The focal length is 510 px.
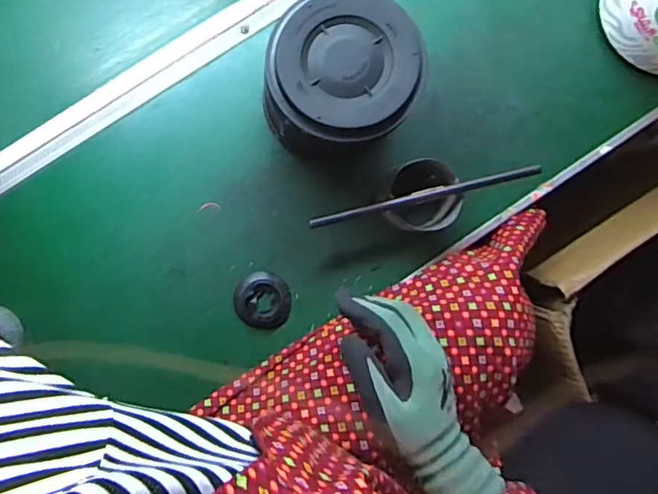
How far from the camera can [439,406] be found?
454 mm

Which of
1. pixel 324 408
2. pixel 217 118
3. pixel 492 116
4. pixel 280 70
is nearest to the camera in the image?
pixel 280 70

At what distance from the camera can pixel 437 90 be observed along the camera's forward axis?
62.9cm

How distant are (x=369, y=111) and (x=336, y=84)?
39 millimetres

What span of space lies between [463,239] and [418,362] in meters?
0.241

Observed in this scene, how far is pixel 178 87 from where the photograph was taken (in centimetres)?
56.5

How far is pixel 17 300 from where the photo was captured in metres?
0.524

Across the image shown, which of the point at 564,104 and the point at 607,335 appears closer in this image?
the point at 564,104

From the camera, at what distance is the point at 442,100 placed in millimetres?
635

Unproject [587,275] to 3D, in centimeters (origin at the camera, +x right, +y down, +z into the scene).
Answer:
(31.3, 2.9, 71.9)

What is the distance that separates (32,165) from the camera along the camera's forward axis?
538 millimetres

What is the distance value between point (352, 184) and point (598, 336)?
1.446 ft

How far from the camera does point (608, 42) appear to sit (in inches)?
26.12

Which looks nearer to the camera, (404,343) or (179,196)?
(404,343)

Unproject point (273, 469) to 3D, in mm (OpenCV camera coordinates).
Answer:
(-35, 127, 312)

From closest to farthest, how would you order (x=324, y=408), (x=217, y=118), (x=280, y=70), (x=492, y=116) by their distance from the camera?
(x=280, y=70), (x=324, y=408), (x=217, y=118), (x=492, y=116)

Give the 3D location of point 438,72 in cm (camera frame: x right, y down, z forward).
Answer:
(12.7, -21.2, 62.8)

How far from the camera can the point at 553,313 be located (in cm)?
69.5

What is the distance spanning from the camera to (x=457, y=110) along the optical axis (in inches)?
25.30

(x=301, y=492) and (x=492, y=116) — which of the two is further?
(x=492, y=116)

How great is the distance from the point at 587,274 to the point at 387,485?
444 mm

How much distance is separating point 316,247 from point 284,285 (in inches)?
2.42

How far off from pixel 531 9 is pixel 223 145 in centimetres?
41.8
